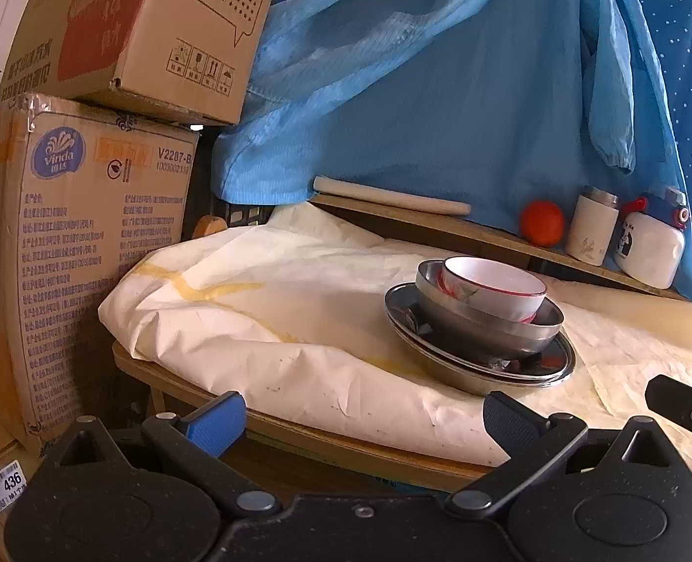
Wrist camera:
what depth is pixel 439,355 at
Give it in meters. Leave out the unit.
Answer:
0.228
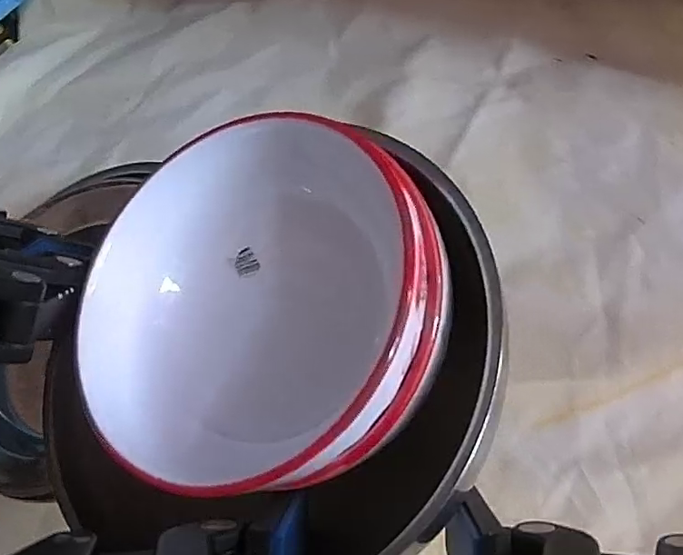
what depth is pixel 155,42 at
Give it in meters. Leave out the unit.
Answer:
0.437
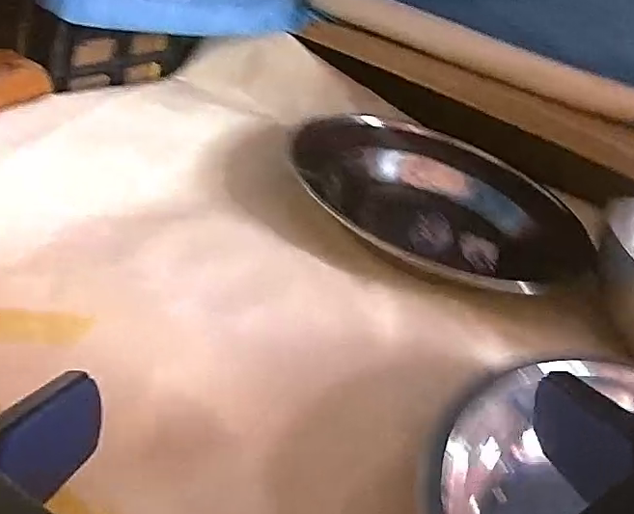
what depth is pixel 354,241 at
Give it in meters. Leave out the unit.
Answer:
0.320
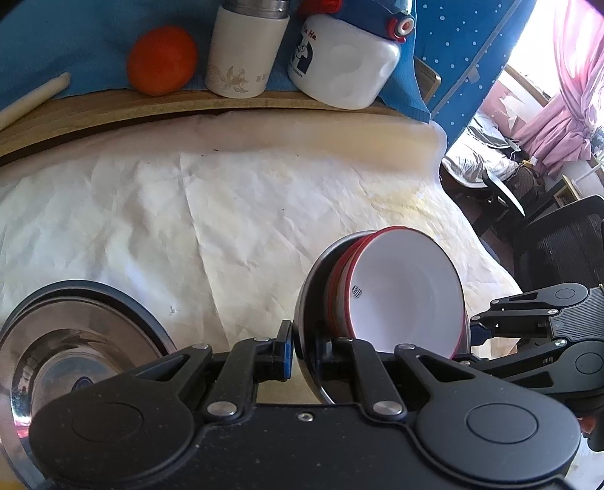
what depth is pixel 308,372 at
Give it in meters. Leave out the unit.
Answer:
0.124
